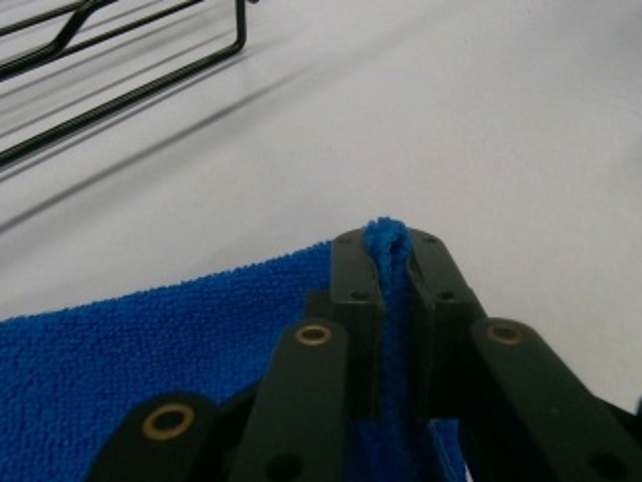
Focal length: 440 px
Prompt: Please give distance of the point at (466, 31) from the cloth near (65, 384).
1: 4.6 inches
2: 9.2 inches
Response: 2

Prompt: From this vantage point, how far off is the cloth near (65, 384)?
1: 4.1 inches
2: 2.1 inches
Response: 1

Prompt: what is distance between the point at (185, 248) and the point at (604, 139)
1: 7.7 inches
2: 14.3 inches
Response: 1

